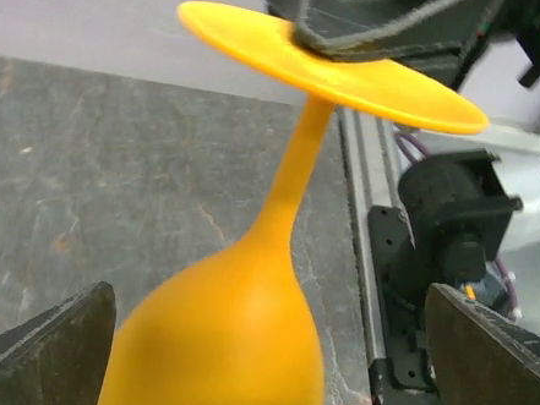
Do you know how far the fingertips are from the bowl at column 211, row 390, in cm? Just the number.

3.0

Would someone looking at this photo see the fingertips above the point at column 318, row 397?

yes

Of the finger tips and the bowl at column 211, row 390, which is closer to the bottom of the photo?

the bowl at column 211, row 390

